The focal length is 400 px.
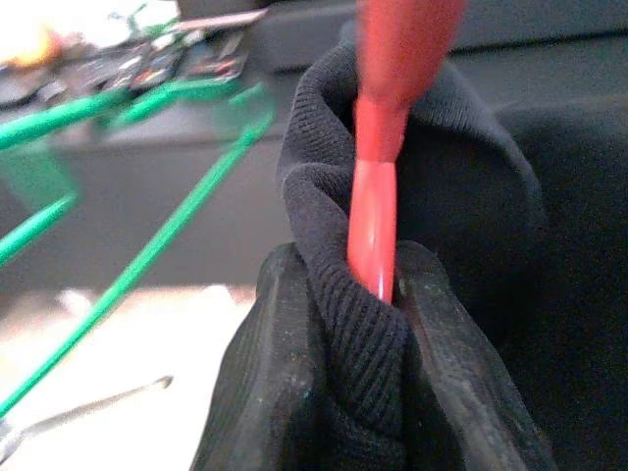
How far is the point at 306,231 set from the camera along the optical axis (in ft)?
0.253

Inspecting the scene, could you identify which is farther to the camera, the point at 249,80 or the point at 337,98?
the point at 249,80

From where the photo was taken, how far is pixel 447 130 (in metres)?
0.089

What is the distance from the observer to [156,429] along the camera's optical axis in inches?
30.21

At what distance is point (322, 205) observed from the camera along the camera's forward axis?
83 mm

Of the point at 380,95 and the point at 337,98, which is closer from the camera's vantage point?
the point at 380,95

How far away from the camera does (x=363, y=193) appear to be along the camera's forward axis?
0.072 meters

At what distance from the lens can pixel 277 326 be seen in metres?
0.060

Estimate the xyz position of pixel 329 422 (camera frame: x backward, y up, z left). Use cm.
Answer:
(-6.0, -2.9, -0.2)

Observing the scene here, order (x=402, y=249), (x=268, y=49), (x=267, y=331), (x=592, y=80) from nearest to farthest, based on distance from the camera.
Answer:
(x=267, y=331) → (x=402, y=249) → (x=592, y=80) → (x=268, y=49)

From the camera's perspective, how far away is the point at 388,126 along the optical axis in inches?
2.74

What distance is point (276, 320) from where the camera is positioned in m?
0.061

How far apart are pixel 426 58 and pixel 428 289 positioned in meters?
0.038

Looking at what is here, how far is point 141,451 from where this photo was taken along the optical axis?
0.741 metres

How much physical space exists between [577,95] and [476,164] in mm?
405

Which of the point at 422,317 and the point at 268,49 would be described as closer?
the point at 422,317

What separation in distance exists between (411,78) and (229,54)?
59.5 centimetres

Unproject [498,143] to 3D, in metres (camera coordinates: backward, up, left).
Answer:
(-0.087, 0.020, -0.040)

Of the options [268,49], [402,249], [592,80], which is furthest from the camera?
[268,49]

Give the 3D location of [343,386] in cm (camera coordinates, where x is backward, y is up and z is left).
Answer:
(-6.0, -2.3, -0.4)

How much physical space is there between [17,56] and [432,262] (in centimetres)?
90.2

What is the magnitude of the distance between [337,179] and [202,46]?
0.635 metres
